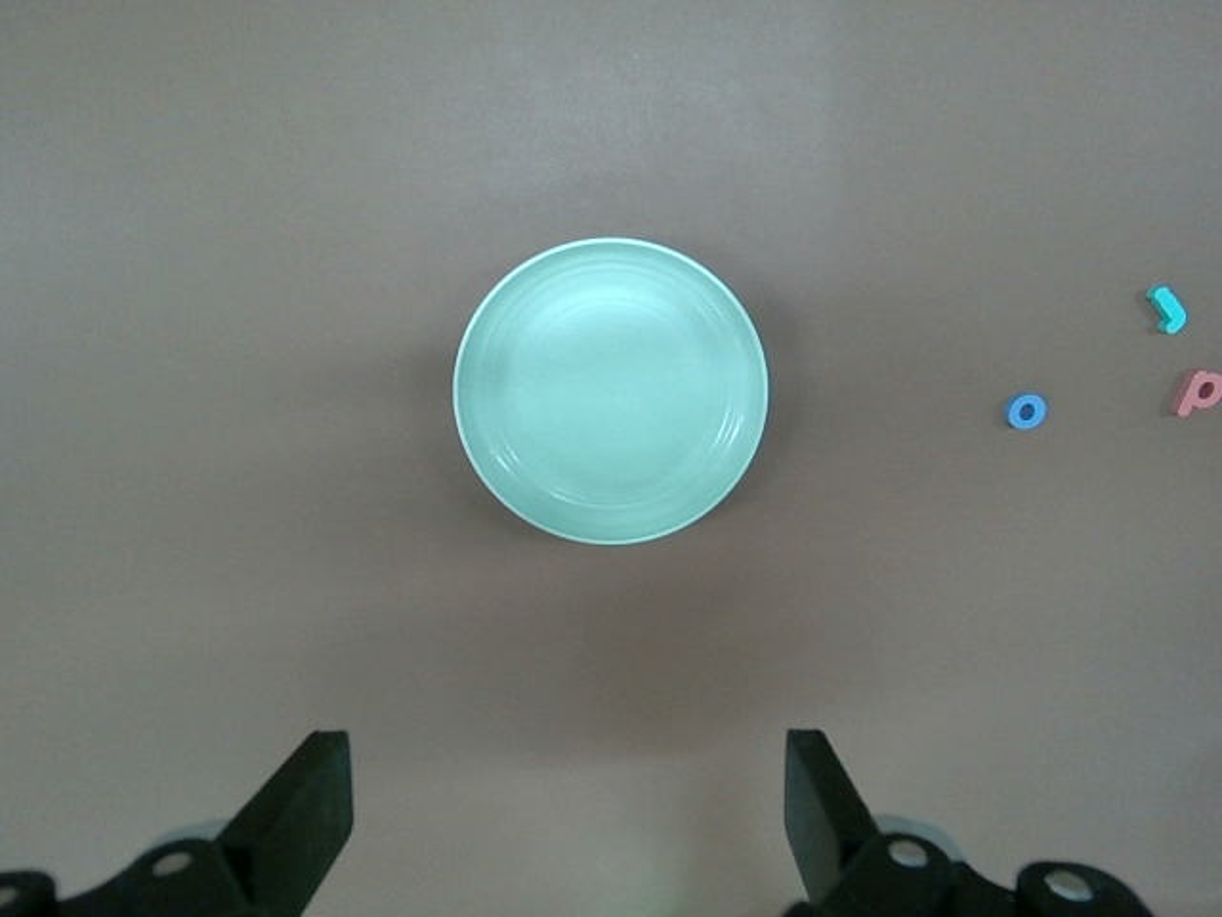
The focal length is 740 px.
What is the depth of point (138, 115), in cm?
43.4
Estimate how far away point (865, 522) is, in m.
0.53
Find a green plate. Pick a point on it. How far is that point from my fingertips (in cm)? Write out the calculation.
Where the fingertips would meet: pixel (570, 746), depth ~ 16.4 cm
Green plate: pixel (613, 373), depth ~ 48.7 cm
Forward = object depth - fingertip depth = 48.7 - 16.4 = 32.3 cm
Right of the fingertips ~ 0.8 cm
Down from the fingertips ~ -12.3 cm
Straight-line distance = sqrt(forward**2 + right**2 + down**2) = sqrt(32.3**2 + 0.8**2 + (-12.3)**2) = 34.6 cm
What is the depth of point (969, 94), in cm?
44.0
